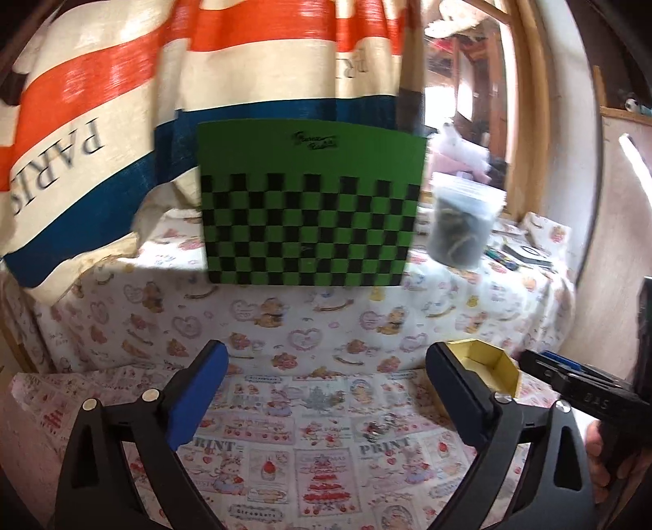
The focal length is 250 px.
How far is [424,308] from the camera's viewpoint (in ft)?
0.881

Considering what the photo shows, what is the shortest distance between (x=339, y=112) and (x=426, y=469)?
0.411 m

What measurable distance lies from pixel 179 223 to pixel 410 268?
303 mm

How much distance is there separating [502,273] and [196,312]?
1.239 feet

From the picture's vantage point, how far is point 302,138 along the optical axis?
156 mm

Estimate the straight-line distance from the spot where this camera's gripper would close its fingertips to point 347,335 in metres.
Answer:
0.149

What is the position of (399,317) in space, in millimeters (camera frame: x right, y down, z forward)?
(84, 51, 269)

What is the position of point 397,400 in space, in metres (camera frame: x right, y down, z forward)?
(0.088, 0.154, 0.263)

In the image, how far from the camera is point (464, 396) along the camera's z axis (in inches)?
2.83

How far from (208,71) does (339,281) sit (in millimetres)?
279

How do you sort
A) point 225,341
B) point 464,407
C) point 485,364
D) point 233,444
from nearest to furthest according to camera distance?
point 464,407 → point 233,444 → point 225,341 → point 485,364

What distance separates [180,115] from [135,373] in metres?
0.316

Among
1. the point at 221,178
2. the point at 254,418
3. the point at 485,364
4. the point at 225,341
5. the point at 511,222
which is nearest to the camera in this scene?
the point at 221,178

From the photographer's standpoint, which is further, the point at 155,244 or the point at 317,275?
the point at 155,244

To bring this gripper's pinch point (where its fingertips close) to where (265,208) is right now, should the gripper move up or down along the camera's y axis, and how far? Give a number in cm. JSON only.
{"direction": "up", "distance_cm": 8.2}

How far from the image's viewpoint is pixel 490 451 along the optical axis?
0.137 ft

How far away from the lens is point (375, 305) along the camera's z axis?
25.6 centimetres

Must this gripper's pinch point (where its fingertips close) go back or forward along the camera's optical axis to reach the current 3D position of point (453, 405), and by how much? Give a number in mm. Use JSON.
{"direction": "back", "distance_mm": 52}

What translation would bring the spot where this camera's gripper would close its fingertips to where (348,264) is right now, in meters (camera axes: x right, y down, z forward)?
(0.020, -0.041, 0.078)

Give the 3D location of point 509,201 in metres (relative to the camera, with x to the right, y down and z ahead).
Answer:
(0.385, -0.147, 0.401)

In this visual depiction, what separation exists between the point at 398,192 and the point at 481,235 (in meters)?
0.148

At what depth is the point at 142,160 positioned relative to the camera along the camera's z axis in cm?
18.4

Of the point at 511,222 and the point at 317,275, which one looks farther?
the point at 511,222

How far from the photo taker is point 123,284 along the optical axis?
21.2cm

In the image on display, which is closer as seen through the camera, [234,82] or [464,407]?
[464,407]

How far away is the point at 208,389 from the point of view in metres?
0.085

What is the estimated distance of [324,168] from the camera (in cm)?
16.8
